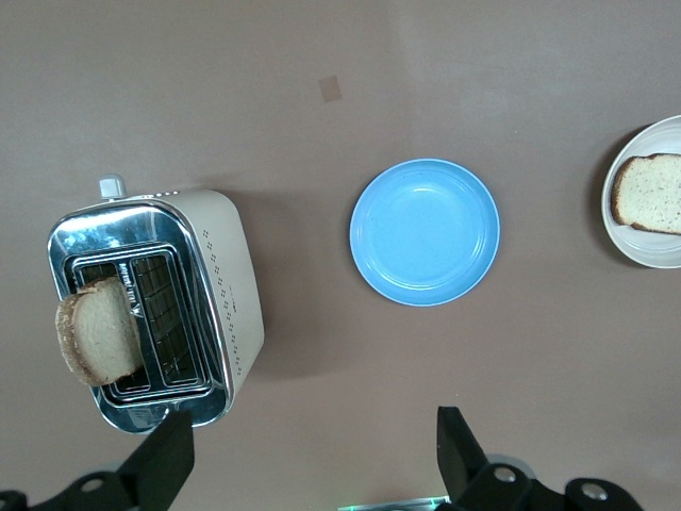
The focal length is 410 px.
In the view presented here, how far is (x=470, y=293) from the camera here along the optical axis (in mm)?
588

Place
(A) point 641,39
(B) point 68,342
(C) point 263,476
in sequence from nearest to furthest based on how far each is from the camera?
(B) point 68,342 → (A) point 641,39 → (C) point 263,476

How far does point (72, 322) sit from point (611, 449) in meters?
0.76

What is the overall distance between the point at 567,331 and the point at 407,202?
30.6 cm

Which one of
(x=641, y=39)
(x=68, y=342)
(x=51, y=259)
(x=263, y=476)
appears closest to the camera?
(x=68, y=342)

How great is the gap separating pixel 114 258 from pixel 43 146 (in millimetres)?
288

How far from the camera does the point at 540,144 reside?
0.54m

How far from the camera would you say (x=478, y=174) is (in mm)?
552

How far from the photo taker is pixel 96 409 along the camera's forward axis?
25.35 inches

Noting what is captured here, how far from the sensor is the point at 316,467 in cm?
66.1

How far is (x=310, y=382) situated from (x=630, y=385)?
1.582ft

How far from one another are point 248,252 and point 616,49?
1.765 ft

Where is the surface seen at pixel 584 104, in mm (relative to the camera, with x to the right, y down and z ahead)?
(312, -201, 529)

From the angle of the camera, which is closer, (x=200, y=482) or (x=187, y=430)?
(x=187, y=430)

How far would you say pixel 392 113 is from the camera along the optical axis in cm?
53.7

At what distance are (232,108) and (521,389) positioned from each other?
1.900 feet

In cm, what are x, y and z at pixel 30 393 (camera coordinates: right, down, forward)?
(-49.1, 20.9, 63.9)

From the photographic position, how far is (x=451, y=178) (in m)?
0.54

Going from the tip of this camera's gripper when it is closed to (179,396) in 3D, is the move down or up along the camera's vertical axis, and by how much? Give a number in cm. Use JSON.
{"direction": "down", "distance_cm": 8.2}

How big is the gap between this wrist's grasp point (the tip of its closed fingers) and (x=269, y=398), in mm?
504

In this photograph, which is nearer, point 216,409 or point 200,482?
point 216,409

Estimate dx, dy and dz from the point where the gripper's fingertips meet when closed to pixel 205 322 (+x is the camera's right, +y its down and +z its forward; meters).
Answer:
(-0.129, 0.000, 0.251)

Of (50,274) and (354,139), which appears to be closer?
(354,139)

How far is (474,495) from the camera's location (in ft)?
0.31

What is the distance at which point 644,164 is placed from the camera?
530mm

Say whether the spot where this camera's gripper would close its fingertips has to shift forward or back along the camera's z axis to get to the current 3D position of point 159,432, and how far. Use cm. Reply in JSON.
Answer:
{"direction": "back", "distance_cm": 3.4}

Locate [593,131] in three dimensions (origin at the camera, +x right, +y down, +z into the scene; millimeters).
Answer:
(327, -169, 536)
